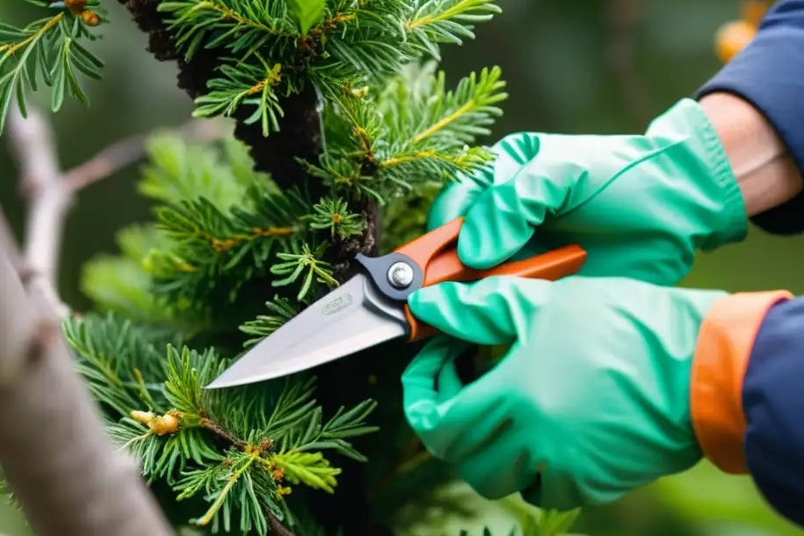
the conifer sprig at pixel (211, 425) depth (from camera) (centimetres) ... 54.2
the metal blade of shears at pixel (321, 333) depth (centimetres) ... 54.4
the orange glove cuff at pixel (725, 375) depth (from camera) (centimetres) ... 52.0
the pruning shears at pixel (380, 305) z-depth (centimetres) ... 55.1
point-to-point distance the metal blade of shears at pixel (321, 333)–the orange glove cuff at pixel (725, 375) (centimetres) ... 17.4
3D distance between the green rubber glove at pixel (559, 387) and the conifer sprig at pixel (211, 425) (centimetres) ... 15.3
the green rubber glove at pixel (559, 387) observed depth (centimetres) ... 52.5
depth to point (626, 255) (centimetres) ... 60.6
